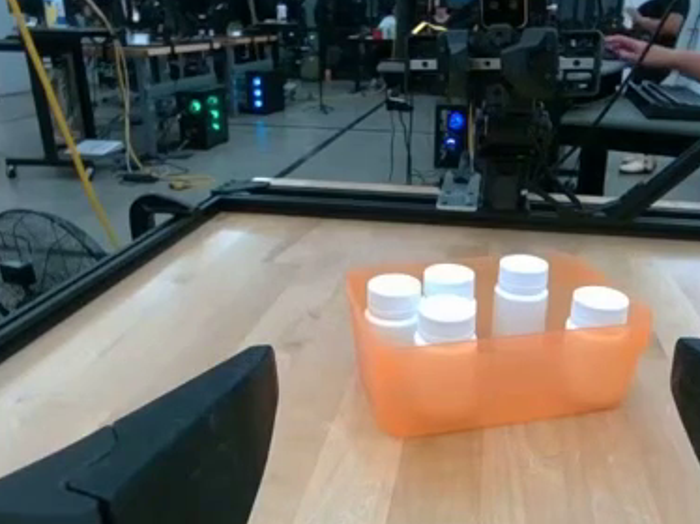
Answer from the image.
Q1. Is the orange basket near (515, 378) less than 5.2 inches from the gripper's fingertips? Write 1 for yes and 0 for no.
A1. 0

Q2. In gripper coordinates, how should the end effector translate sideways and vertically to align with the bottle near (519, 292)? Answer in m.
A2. Right 0.063 meters; down 0.119 meters.

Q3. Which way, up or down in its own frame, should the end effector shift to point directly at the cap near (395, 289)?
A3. Down.

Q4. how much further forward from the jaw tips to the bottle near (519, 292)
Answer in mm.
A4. 305 millimeters.

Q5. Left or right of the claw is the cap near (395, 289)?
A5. Left.

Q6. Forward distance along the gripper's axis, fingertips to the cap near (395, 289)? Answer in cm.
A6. 26.8 centimeters.

